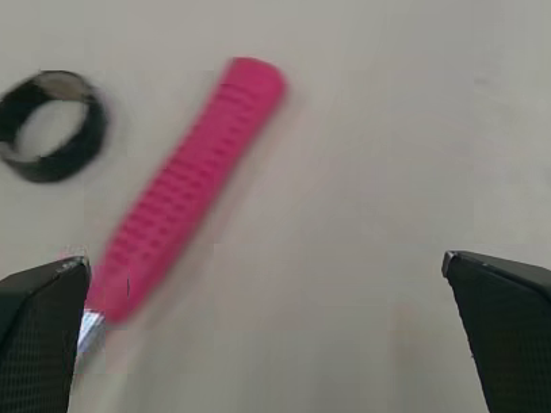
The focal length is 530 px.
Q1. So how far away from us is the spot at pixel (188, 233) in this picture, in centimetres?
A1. 16.7

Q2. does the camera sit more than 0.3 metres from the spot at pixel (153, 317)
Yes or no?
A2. no

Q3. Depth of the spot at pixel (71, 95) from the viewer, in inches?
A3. 7.8

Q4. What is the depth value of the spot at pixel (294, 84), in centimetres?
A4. 19.8

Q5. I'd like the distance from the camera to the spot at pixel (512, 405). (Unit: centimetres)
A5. 8.4

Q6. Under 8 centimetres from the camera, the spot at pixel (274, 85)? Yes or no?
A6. no

